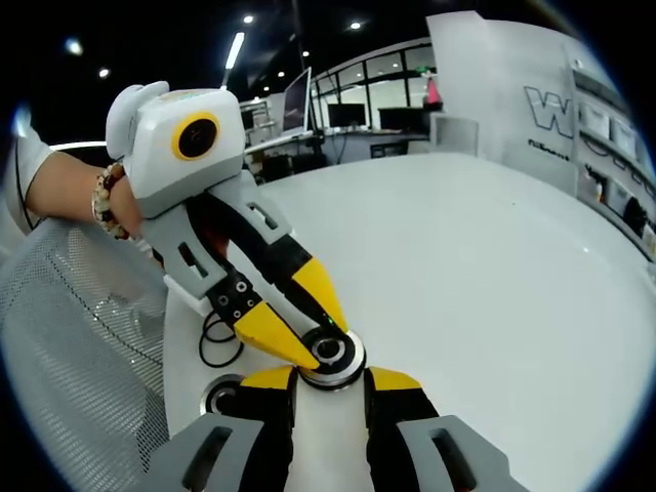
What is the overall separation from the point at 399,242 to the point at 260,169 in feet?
12.140

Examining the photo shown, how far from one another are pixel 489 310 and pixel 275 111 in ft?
16.912

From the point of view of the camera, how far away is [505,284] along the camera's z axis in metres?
0.162

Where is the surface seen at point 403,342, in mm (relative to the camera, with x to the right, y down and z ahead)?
(50, 57, 137)

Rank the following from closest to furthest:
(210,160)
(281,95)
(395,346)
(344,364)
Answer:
(210,160)
(344,364)
(395,346)
(281,95)

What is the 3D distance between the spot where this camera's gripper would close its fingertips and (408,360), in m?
0.047

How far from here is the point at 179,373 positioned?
123 mm

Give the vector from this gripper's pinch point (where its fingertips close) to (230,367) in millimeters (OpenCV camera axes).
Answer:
(-77, 15, 6)

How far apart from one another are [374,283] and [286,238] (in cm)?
9.6

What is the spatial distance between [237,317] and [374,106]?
399.1cm

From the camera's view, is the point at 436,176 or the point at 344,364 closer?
the point at 344,364

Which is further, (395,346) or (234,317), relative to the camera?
(395,346)

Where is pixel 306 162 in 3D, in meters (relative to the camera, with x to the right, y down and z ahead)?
(-0.303, -1.256, 2.559)

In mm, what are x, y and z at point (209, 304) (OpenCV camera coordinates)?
(-60, 22, 95)

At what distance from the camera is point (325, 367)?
4.36 inches

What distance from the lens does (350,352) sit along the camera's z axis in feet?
0.387

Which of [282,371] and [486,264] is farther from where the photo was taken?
[486,264]

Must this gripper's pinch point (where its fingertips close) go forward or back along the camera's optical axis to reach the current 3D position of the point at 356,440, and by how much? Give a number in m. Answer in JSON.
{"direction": "back", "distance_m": 0.038}

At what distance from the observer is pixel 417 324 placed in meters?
0.148

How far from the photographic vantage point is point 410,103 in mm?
2448

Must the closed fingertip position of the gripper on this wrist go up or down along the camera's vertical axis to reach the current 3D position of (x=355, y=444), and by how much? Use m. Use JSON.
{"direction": "down", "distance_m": 0.038}

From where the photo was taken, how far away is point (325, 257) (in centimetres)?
23.0

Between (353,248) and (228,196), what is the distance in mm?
150

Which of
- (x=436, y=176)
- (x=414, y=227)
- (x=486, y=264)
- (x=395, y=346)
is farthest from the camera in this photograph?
(x=436, y=176)

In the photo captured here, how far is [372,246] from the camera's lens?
0.238m

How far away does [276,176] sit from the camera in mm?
3275

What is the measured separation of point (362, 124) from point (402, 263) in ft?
8.844
